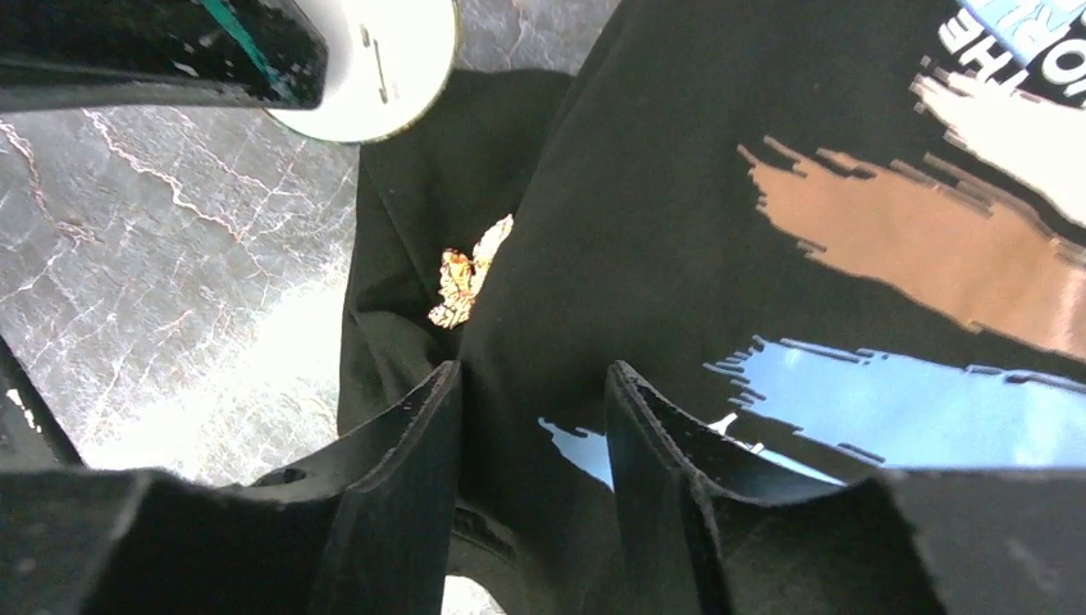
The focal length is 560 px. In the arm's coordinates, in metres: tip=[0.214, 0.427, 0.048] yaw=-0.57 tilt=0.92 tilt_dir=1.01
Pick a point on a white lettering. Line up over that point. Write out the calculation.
White lettering: at (1061, 76)
Spot straight below the gripper: (534, 371)
Error right in the image ≈ 0.161 m
Error up in the image ≈ 0.089 m
Image right, in the arm's axes = (cos(yaw), sin(yaw)) = (cos(-0.57), sin(-0.57)) = (0.842, -0.540)
Image up, in the arm's axes = (-sin(yaw), cos(yaw)) = (0.540, 0.842)
Move = error right * image right + error up * image up = 0.161 * (0.842, -0.540) + 0.089 * (0.540, 0.842) = (0.184, -0.012) m
Target = tip + move = (0.214, 0.427) + (0.184, -0.012) = (0.398, 0.415) m
Distance to move = sqrt(0.184^2 + (-0.012)^2) = 0.184 m
Lined up before the move (within 0.02 m)? 0.184 >= 0.02, so no
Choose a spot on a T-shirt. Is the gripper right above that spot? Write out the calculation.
T-shirt: at (789, 192)
Spot straight below the gripper: (534, 371)
Error right in the image ≈ 0.073 m
Error up in the image ≈ 0.051 m
Image right, in the arm's axes = (cos(yaw), sin(yaw)) = (cos(-0.57), sin(-0.57)) = (0.842, -0.540)
Image up, in the arm's axes = (-sin(yaw), cos(yaw)) = (0.540, 0.842)
Move = error right * image right + error up * image up = 0.073 * (0.842, -0.540) + 0.051 * (0.540, 0.842) = (0.089, 0.004) m
Target = tip + move = (0.214, 0.427) + (0.089, 0.004) = (0.303, 0.431) m
Distance to move = sqrt(0.089^2 + 0.004^2) = 0.089 m
Lined up (within 0.02 m)? 0.089 >= 0.02, so no
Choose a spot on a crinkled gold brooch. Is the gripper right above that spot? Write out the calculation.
Crinkled gold brooch: at (465, 269)
Spot straight below the gripper: (534, 371)
Error right in the image ≈ -0.022 m
Error up in the image ≈ 0.030 m
Image right, in the arm's axes = (cos(yaw), sin(yaw)) = (cos(-0.57), sin(-0.57)) = (0.842, -0.540)
Image up, in the arm's axes = (-sin(yaw), cos(yaw)) = (0.540, 0.842)
Move = error right * image right + error up * image up = -0.022 * (0.842, -0.540) + 0.030 * (0.540, 0.842) = (-0.002, 0.037) m
Target = tip + move = (0.214, 0.427) + (-0.002, 0.037) = (0.212, 0.464) m
Distance to move = sqrt((-0.002)^2 + 0.037^2) = 0.037 m
Lined up (within 0.02 m)? 0.037 >= 0.02, so no
